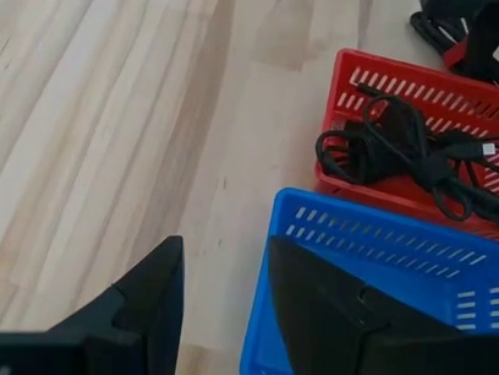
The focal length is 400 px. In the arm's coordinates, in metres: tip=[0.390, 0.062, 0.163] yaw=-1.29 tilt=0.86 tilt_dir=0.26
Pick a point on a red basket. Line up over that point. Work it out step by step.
Red basket: pixel (465, 104)
Spot straight below the gripper: (203, 344)
Gap right in the picture ≈ 0.193 m
Gap up in the picture ≈ 0.157 m
Picture right, in the arm's axes = (cos(yaw), sin(yaw)) = (cos(-1.29), sin(-1.29)) = (0.277, -0.961)
Picture up, in the arm's axes = (-sin(yaw), cos(yaw)) = (0.961, 0.277)
Move = gap right × picture right + gap up × picture up = 0.193 × (0.277, -0.961) + 0.157 × (0.961, 0.277) = (0.204, -0.142) m
New position = tip + move = (0.390, 0.062) + (0.204, -0.142) = (0.594, -0.080) m
Distance to move = √(0.204² + (-0.142)²) = 0.249 m
Lined up already (within 0.02 m)? 0.249 ≥ 0.02, so no
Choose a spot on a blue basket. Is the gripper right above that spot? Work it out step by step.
Blue basket: pixel (456, 275)
Spot straight below the gripper: (203, 344)
Gap right in the picture ≈ 0.168 m
Gap up in the picture ≈ 0.039 m
Picture right, in the arm's axes = (cos(yaw), sin(yaw)) = (cos(-1.29), sin(-1.29)) = (0.277, -0.961)
Picture up, in the arm's axes = (-sin(yaw), cos(yaw)) = (0.961, 0.277)
Move = gap right × picture right + gap up × picture up = 0.168 × (0.277, -0.961) + 0.039 × (0.961, 0.277) = (0.084, -0.151) m
New position = tip + move = (0.390, 0.062) + (0.084, -0.151) = (0.474, -0.089) m
Distance to move = √(0.084² + (-0.151)²) = 0.173 m
Lined up (within 0.02 m)? 0.173 ≥ 0.02, so no
